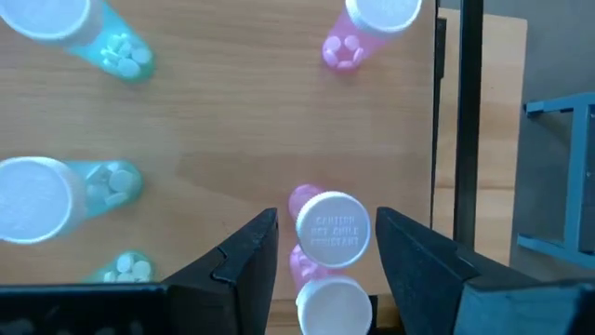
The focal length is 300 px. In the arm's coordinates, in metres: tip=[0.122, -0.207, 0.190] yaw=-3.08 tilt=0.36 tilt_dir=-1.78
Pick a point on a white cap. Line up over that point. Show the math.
White cap: pixel (333, 228)
Going straight down, the gripper lands at: (332, 219)
Gap right in the image ≈ 0.000 m
Gap up in the image ≈ -0.002 m
Image right, in the arm's axes = (cos(yaw), sin(yaw)) = (cos(-3.08), sin(-3.08)) = (-0.998, -0.062)
Image up, in the arm's axes = (-sin(yaw), cos(yaw)) = (0.062, -0.998)
Move = gap right * image right + gap up * image up = 0.000 * (-0.998, -0.062) + (-0.002) * (0.062, -0.998) = (0.000, 0.002) m
Target = tip + move = (0.122, -0.207) + (0.000, 0.002) = (0.122, -0.205) m
Length of the move = sqrt(0.000^2 + 0.002^2) = 0.002 m
Lined up before moving (within 0.02 m)? 0.002 < 0.02, so yes
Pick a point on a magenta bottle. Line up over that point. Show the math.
Magenta bottle: pixel (373, 21)
Going straight down, the gripper lands at: (332, 219)
Gap right in the image ≈ 0.013 m
Gap up in the image ≈ 0.069 m
Image right, in the arm's axes = (cos(yaw), sin(yaw)) = (cos(-3.08), sin(-3.08)) = (-0.998, -0.062)
Image up, in the arm's axes = (-sin(yaw), cos(yaw)) = (0.062, -0.998)
Move = gap right * image right + gap up * image up = 0.013 * (-0.998, -0.062) + 0.069 * (0.062, -0.998) = (-0.009, -0.070) m
Target = tip + move = (0.122, -0.207) + (-0.009, -0.070) = (0.113, -0.277) m
Length of the move = sqrt((-0.009)^2 + (-0.070)^2) = 0.071 m
Lined up before moving (within 0.02 m)? 0.071 >= 0.02, so no
